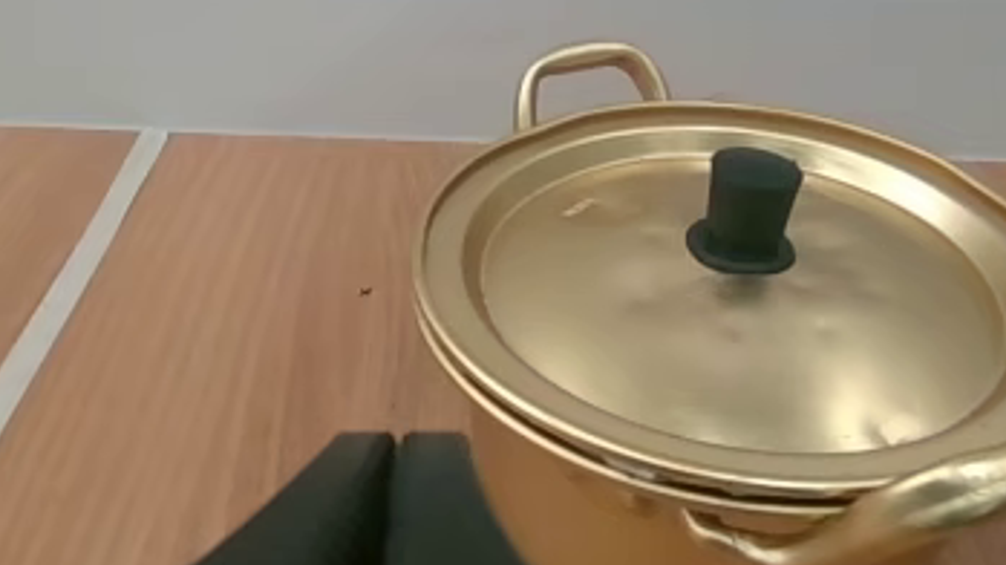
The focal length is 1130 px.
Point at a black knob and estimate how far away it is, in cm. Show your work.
Position in the image: (753, 214)
Opposite edges: (737, 275), (750, 149)
Size in the image = √((750 − 737)² + (275 − 149)²) = 127 px
Physical size ≈ 3.2 cm
Depth = focal length × physical size / size in the image = 1130 × 3.2 / 127 = 28.5 cm
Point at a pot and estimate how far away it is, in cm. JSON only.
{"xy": [719, 534], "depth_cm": 23.2}
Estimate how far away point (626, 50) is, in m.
0.370
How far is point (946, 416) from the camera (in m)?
0.247
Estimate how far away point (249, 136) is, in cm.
50.2
